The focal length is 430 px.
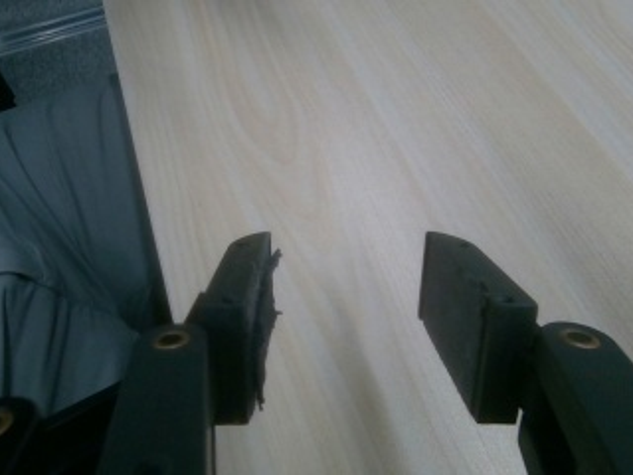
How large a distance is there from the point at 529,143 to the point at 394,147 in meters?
0.06

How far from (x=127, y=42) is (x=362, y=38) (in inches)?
4.97

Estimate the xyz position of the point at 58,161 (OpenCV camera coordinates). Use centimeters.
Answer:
(-16.1, -4.8, 26.4)

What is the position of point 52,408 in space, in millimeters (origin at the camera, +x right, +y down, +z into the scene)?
(-120, 78, 191)

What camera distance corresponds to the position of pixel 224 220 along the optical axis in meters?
0.18

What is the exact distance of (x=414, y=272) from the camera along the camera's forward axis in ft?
0.54

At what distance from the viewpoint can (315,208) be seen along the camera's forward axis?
17.7 centimetres

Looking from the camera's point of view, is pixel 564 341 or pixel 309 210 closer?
pixel 564 341

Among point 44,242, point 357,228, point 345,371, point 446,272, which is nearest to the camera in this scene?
point 446,272

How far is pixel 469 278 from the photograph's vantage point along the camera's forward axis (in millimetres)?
79

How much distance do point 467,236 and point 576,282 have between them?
41 mm

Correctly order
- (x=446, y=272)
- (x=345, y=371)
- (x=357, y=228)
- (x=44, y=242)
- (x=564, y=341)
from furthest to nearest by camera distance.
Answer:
(x=44, y=242), (x=357, y=228), (x=345, y=371), (x=446, y=272), (x=564, y=341)

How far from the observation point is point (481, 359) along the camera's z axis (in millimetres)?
73

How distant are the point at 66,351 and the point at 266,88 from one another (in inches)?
6.32

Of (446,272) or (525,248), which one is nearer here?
(446,272)

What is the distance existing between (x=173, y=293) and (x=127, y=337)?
90 millimetres

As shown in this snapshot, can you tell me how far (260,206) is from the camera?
179 mm

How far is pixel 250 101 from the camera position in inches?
8.14

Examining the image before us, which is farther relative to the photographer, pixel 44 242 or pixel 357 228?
pixel 44 242

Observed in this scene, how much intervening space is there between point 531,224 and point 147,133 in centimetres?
17.2

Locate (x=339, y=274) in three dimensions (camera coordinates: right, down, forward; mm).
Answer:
(9, 14, 164)

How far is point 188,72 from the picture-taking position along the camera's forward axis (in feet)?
0.71

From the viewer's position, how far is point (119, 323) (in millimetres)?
235
